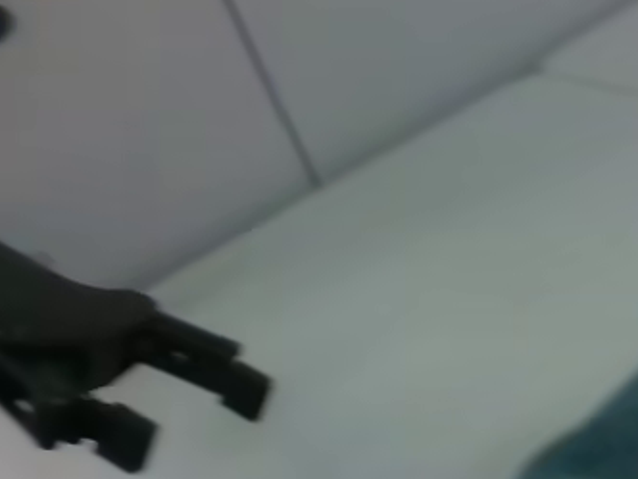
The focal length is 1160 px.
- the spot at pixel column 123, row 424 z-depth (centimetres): 50.5
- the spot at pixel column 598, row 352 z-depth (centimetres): 56.7
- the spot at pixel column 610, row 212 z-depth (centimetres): 69.1
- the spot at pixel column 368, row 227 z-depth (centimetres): 83.3
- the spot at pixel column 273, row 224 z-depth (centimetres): 92.2
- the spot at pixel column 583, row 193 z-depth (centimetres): 73.1
